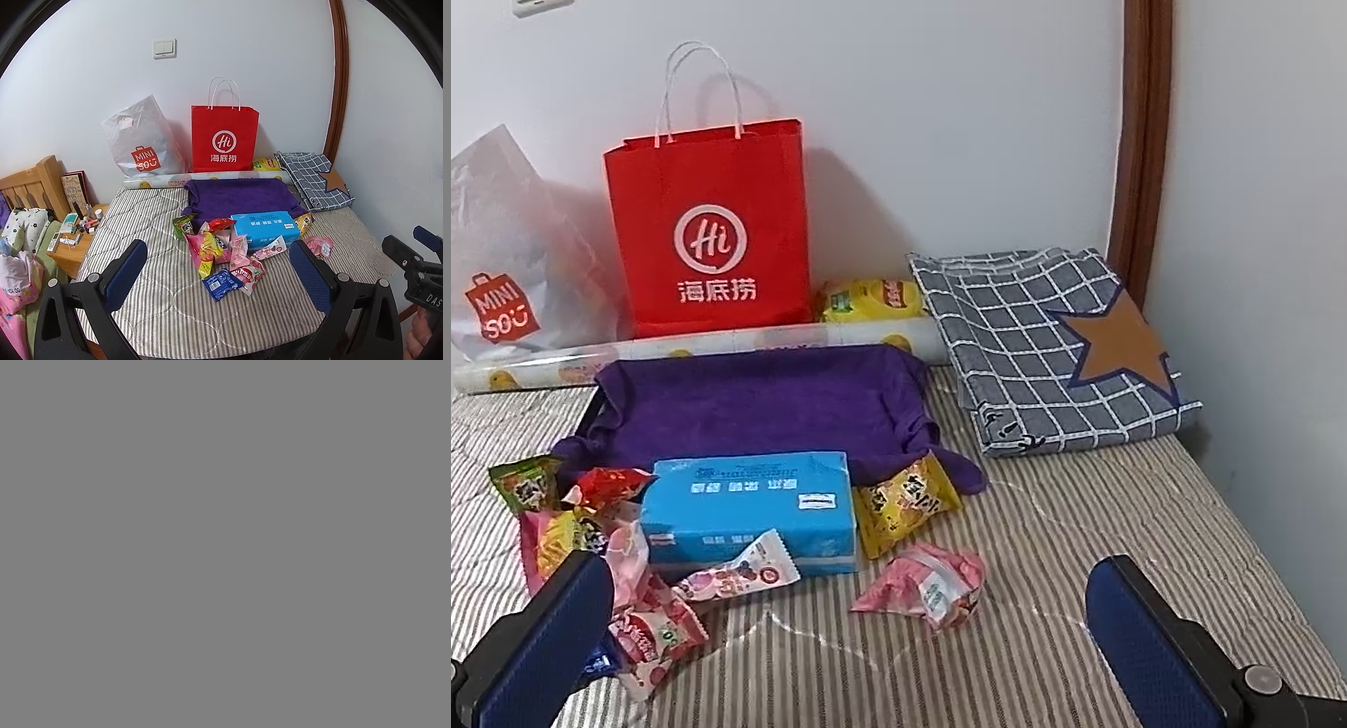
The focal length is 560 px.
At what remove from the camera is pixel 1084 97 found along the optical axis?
69.3 centimetres

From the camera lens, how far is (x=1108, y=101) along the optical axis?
0.699 m

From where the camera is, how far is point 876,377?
606 millimetres

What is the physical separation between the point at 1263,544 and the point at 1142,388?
0.248 meters

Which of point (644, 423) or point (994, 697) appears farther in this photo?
point (644, 423)

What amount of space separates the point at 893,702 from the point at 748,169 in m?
0.522

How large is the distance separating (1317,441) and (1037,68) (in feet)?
1.877

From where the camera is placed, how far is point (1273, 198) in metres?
0.495

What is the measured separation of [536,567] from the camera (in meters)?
0.323

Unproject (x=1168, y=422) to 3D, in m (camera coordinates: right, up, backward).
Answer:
(0.288, -0.058, -0.544)

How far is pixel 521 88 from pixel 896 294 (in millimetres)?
597

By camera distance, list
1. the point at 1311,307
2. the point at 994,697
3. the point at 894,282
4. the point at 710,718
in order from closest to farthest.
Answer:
the point at 710,718, the point at 994,697, the point at 1311,307, the point at 894,282

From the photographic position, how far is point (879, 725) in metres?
0.287

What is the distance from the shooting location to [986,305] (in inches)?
26.41

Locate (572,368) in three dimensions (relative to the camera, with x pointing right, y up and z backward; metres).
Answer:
(-0.386, -0.001, -0.582)

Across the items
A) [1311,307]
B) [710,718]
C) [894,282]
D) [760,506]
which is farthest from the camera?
[894,282]

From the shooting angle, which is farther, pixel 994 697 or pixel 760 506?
pixel 760 506

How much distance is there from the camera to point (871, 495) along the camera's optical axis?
44.0 cm

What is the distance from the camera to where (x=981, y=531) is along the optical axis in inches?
17.16

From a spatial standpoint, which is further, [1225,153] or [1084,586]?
[1225,153]

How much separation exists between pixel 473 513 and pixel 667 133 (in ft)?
1.655

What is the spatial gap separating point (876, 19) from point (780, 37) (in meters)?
0.124

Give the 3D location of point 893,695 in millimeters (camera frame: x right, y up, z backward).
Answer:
(0, -207, -305)
